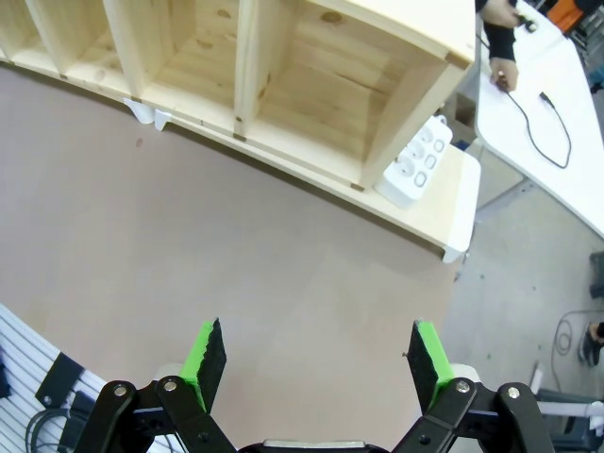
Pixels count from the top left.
What's the length of the vector from the spot at pixel [378, 348] to the spot at pixel [388, 354] (m)? Roughly is fine. -> 0.02
The spot at pixel [281, 377] or the spot at pixel [555, 314]: which one is farther away from the camera? -> spot at pixel [555, 314]
What distance is the spot at pixel [327, 249] from the camera at (m)? Roughly is fine. -> 0.53
Could you work out the distance between the spot at pixel [555, 314] and the spot at pixel [381, 282] (m)? Roughly is fine. -> 1.85
From where this photo was taken, how far away is the spot at pixel [32, 232] (m)? Roughly is fine. -> 0.44
camera to the spot at pixel [388, 354] distance pls
I need it in m. Roughly is fine. -> 0.50
